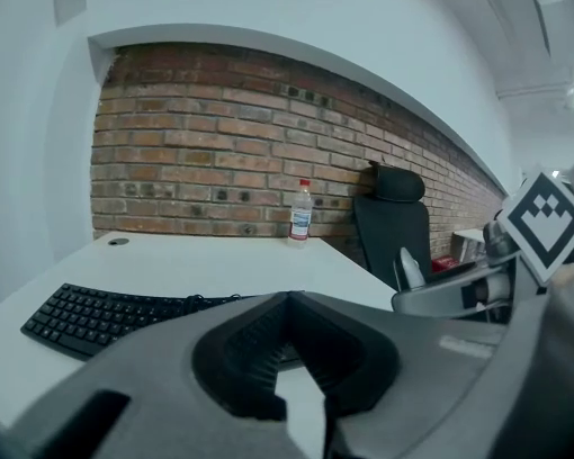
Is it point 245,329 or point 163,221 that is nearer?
point 245,329

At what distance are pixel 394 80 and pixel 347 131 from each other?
300 millimetres

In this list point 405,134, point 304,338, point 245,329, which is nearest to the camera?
point 245,329

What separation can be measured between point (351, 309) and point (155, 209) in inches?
24.90

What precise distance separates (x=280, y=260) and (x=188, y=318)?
1.314 feet

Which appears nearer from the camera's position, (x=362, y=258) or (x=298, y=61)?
(x=298, y=61)

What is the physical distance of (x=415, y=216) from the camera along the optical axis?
677 millimetres

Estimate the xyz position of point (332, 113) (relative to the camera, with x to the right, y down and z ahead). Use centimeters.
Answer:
(18.8, -46.7, 58.2)

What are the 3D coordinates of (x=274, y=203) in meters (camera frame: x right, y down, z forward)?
(-0.047, -0.096, 0.609)

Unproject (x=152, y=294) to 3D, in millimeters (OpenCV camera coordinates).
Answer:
(-241, 123, 253)

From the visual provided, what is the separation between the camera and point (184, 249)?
0.444 m

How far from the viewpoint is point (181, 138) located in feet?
1.486

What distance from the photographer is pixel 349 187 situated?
0.694 meters

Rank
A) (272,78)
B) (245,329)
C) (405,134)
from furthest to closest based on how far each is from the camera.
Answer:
(405,134), (272,78), (245,329)

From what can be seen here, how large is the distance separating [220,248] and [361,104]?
828 mm

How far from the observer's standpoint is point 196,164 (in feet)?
1.615

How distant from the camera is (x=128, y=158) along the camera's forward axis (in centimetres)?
40.9

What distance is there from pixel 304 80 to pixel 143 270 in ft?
2.624

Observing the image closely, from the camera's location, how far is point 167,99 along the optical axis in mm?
395

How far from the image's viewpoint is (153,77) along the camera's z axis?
0.350m

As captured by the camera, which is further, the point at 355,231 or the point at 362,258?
the point at 362,258

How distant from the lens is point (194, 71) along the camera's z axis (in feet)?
1.282

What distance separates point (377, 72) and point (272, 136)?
481mm
